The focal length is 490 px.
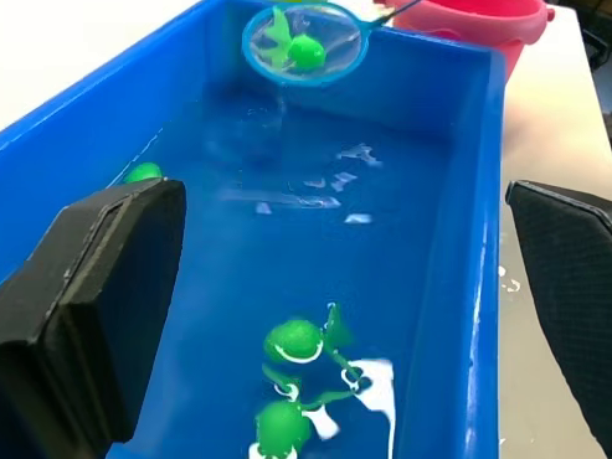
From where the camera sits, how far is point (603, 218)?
6.9 cm

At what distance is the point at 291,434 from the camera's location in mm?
164

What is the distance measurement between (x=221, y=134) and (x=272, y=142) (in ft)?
0.106

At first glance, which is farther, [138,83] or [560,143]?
[560,143]

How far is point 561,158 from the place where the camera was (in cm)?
35.6

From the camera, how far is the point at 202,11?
0.941ft

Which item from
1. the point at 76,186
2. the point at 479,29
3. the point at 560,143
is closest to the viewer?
the point at 76,186

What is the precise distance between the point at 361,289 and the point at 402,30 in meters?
0.166

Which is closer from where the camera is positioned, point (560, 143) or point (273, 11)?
point (273, 11)

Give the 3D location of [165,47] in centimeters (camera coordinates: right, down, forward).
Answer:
(-7.5, -9.7, 26.0)

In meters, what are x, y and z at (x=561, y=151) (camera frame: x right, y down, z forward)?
(0.195, -0.059, 0.363)

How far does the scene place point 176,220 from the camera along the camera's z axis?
0.311ft

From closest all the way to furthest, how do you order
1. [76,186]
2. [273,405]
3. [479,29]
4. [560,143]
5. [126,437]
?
[126,437] < [273,405] < [76,186] < [479,29] < [560,143]

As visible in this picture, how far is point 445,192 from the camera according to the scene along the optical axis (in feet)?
0.901

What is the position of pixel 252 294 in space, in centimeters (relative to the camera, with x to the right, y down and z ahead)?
(-2.3, 2.8, 21.3)

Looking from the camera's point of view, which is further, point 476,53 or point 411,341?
point 476,53

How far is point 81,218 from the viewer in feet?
0.228

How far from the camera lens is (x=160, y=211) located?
8.1cm

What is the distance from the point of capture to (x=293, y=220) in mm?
253

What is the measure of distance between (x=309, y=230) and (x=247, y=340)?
7.3 centimetres

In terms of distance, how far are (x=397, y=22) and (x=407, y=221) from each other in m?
0.148

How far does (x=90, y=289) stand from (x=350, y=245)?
189 millimetres

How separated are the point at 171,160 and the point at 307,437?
17.6cm
